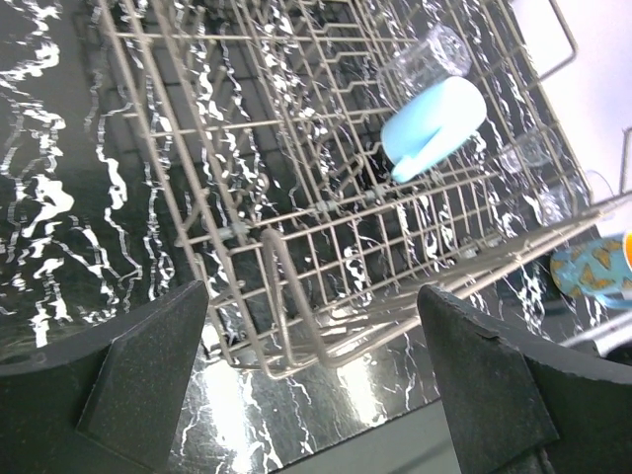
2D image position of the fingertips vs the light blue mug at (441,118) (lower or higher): Lower.
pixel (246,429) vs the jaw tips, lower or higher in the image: Lower.
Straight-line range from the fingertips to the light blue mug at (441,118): 33.5 cm.
